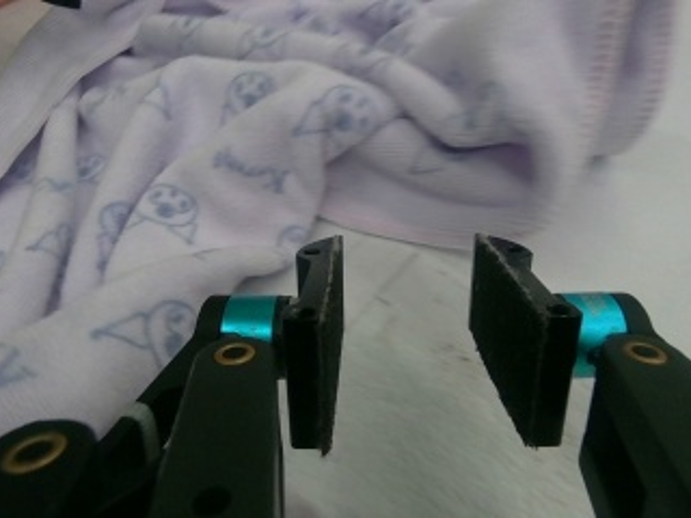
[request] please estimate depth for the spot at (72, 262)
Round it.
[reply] approx. 16 centimeters
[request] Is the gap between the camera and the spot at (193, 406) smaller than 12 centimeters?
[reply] yep
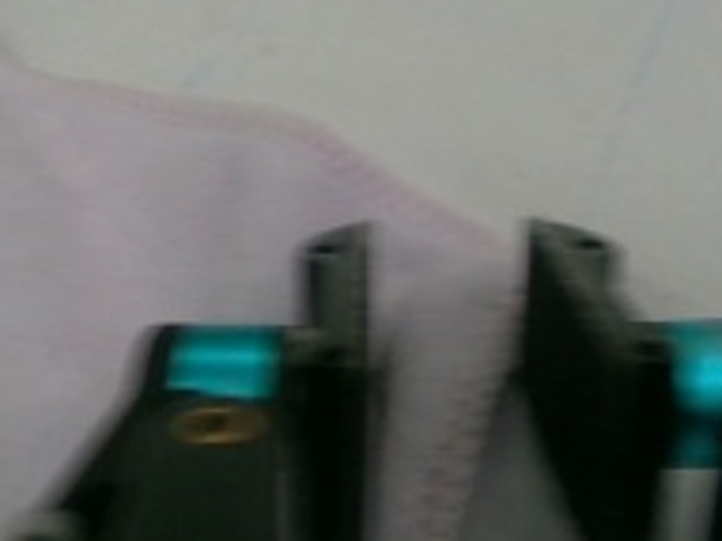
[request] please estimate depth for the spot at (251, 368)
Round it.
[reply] approx. 8 centimeters
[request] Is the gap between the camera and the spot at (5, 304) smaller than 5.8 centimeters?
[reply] nope
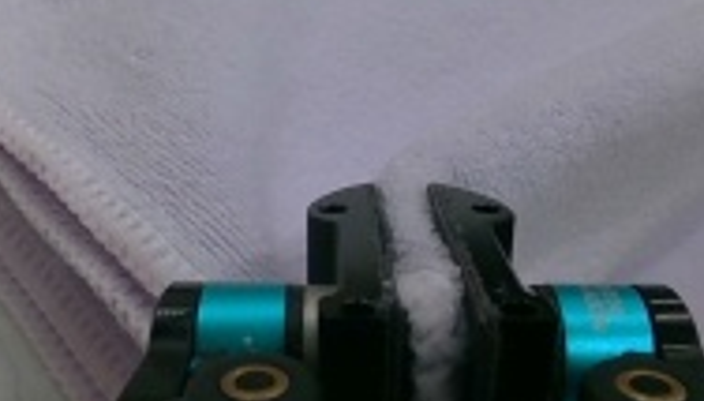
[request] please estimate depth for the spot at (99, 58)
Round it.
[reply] approx. 16 centimeters
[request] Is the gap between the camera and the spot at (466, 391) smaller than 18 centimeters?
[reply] yep
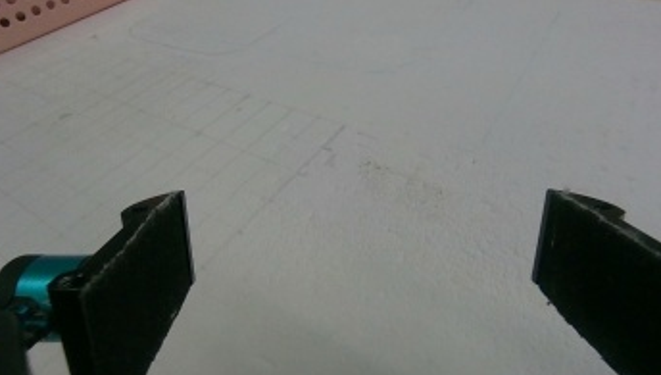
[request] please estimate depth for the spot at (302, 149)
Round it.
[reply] approx. 24 centimeters
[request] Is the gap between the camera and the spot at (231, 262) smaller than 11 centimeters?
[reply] nope
